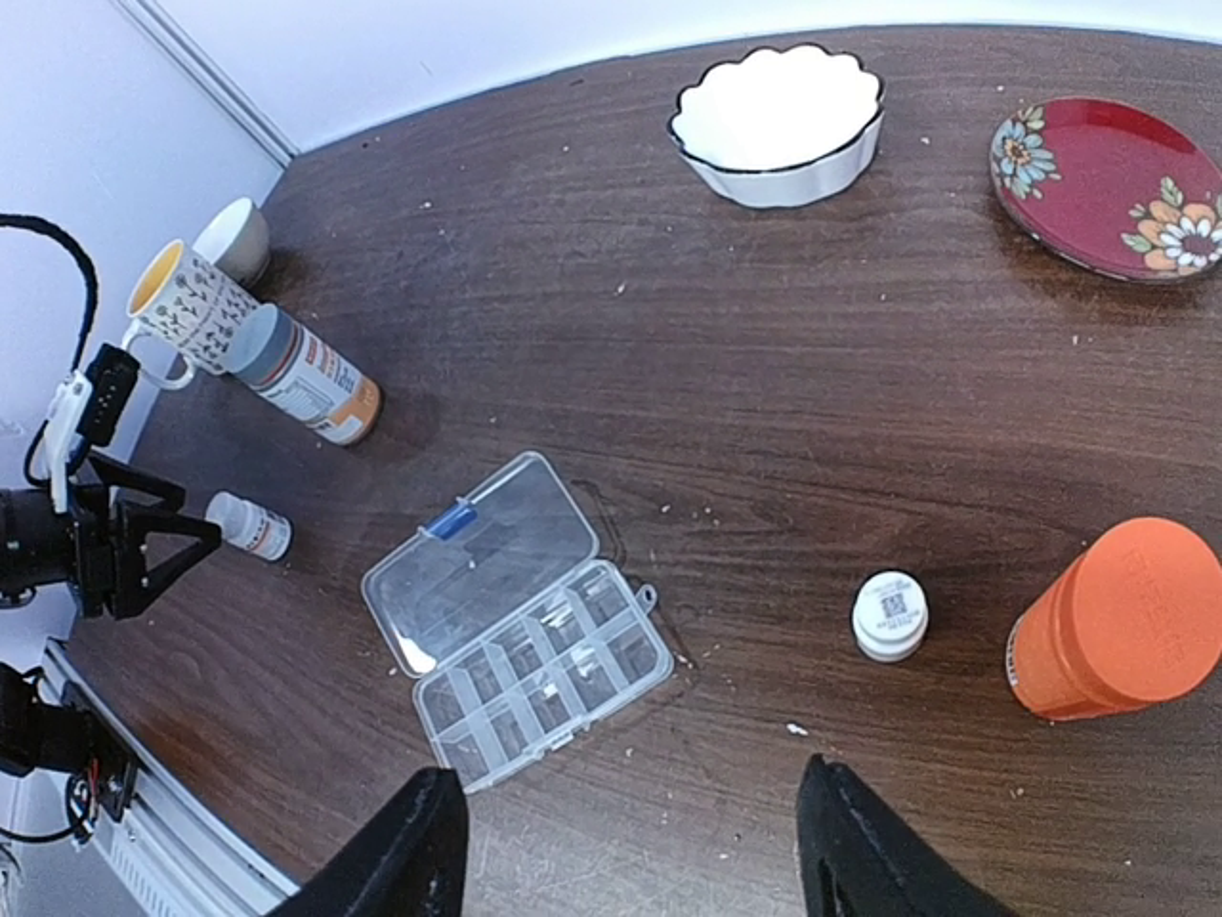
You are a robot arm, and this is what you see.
- The arm must reach the small white bottle at (256, 530), starting from the lid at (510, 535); which direction across the image is that, left or right?
A. right B. left
- B. left
- If the photo were cut along a vertical line running between the small white bottle at (256, 530) and the lid, which piece would hold the lid, the left or right one?
A. right B. left
- A. right
- Would placing the small white bottle at (256, 530) require less free space than placing the lid?
A. yes B. no
- A. yes
